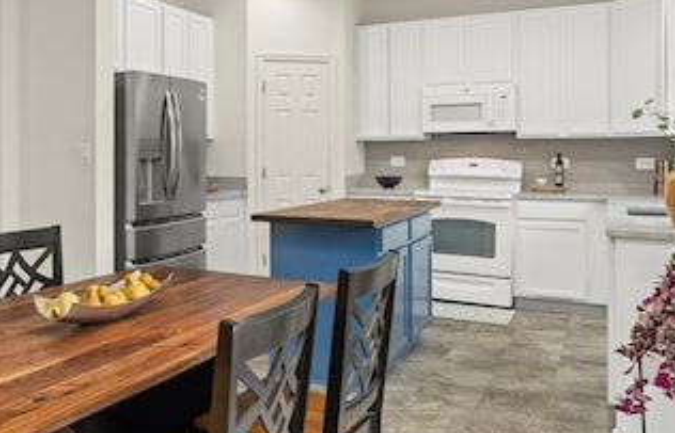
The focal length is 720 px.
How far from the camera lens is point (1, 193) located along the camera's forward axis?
427 cm

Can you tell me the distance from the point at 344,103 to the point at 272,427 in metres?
5.01

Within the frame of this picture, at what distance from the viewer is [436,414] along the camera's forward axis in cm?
352

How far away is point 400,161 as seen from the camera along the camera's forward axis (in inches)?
270

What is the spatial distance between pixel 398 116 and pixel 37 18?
11.0 ft

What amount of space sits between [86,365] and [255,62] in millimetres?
4848

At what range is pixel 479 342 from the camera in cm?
490

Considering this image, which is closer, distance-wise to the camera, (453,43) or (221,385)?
(221,385)

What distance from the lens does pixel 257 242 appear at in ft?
20.3

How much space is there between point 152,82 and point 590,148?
12.3 ft

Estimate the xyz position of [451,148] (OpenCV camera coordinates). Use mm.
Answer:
(974, -619, 6684)

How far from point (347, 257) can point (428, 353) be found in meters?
1.15

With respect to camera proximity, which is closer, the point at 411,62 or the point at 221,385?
the point at 221,385

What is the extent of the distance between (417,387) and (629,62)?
330cm

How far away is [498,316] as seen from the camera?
5.67 m

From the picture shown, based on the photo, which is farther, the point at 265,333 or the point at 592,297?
the point at 592,297

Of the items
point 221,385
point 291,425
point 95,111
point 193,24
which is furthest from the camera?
point 193,24

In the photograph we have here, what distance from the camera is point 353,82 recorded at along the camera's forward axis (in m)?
6.56

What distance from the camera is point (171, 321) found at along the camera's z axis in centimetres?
202

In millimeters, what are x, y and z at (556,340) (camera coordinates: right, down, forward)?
(1364, 787, 5039)

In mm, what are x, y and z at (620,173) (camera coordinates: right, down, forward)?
(2219, -361, 6330)

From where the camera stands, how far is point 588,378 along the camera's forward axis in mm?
4219

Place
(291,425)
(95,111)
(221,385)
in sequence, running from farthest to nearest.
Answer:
(95,111)
(291,425)
(221,385)
